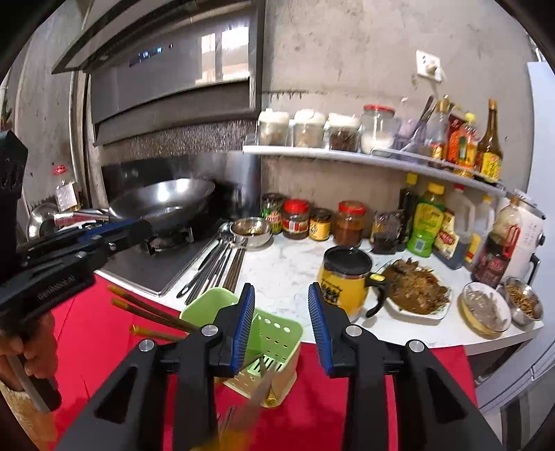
(1) How far is point (282, 212) beyond point (226, 268) as seen from the camera? Roughly is fine.
Solution: 119 mm
(2) Now find how far point (196, 192) is from point (412, 263). Roughly is fine.
Solution: 705 mm
(3) Of the green caddy located at (274, 333) and point (289, 111), which one is farther from the camera?
Solution: point (289, 111)
(4) What's the range from the camera to point (126, 122)? Roughly is fine.
Solution: 634 mm
(5) Tell me the distance from the camera to point (196, 192). Roughly is fine.
Solution: 672 mm
(6) i need the depth for point (461, 220)
Roughly is fine.
Solution: 481 mm
(7) I need the actual distance from point (226, 268) to the green caddy located at (274, 333), not the on-screen one. Roughly is fine.
Solution: 313 mm
